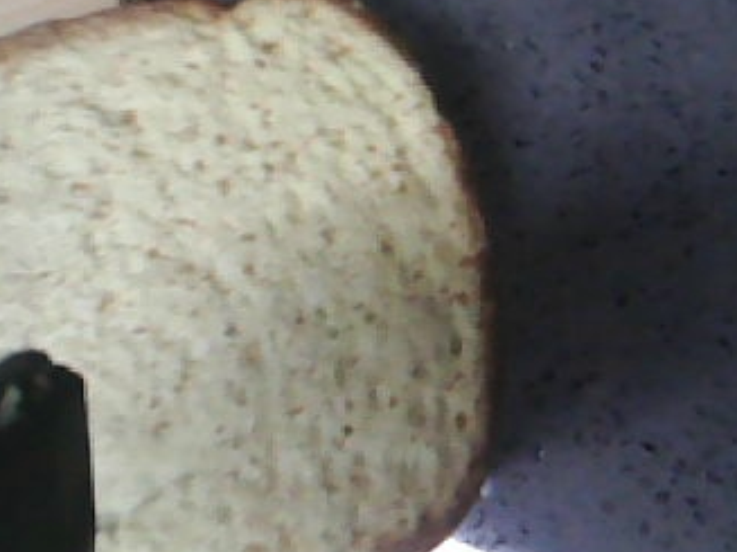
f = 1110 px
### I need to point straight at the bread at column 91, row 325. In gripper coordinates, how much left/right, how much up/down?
Left by 6 centimetres and down by 3 centimetres

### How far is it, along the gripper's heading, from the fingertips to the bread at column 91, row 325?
7 centimetres

